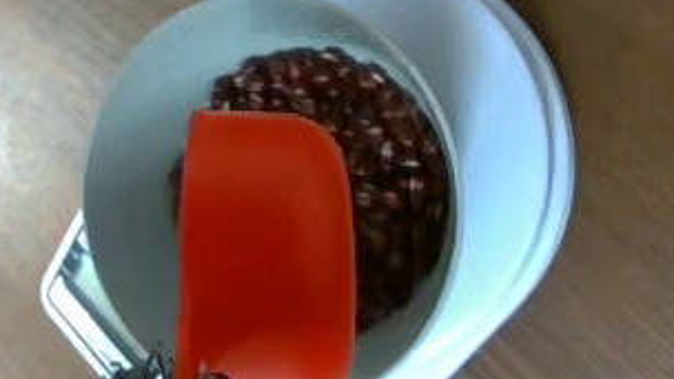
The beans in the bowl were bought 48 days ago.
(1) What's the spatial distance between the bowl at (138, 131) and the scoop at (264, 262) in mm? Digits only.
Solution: 135
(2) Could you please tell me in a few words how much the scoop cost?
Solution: Can't tell from the photo
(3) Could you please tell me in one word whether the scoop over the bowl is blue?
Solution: Red
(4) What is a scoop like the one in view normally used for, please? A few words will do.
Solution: Scooping up loose items
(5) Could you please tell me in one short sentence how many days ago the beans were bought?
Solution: The beans were bought 48 days ago.
